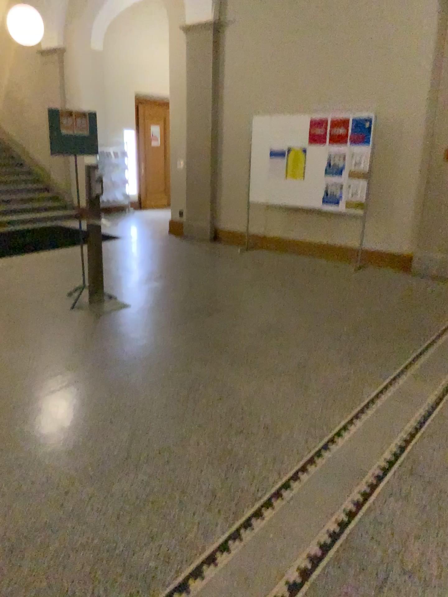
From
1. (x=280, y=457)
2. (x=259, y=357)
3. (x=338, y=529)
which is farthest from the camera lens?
(x=259, y=357)

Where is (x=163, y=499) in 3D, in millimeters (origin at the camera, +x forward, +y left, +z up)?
(2268, 272, -945)

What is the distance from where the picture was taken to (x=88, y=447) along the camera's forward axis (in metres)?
2.64

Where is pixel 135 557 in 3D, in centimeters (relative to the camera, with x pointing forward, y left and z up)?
(194, 34, -103)

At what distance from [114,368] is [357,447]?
5.89 feet

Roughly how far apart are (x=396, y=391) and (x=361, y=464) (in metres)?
0.93

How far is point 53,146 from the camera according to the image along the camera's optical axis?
4.59 metres

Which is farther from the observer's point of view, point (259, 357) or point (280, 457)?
point (259, 357)

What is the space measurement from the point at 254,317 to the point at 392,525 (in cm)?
277

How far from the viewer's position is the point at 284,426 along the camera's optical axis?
2.92 metres

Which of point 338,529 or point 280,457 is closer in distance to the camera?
point 338,529

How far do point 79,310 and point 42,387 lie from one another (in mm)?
1605

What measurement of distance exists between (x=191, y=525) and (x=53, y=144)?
370cm

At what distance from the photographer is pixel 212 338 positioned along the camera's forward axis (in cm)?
426

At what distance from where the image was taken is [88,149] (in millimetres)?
4699

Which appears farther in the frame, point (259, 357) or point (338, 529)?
point (259, 357)

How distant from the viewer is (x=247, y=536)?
2.06 metres

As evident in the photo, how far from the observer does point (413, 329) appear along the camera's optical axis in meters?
4.60

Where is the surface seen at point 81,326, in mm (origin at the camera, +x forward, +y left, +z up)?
(4418, 1256, -307)

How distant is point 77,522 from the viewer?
6.92ft

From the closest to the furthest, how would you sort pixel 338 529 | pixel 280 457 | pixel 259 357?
pixel 338 529, pixel 280 457, pixel 259 357

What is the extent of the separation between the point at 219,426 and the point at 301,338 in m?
1.62

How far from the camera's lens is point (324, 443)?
276 cm
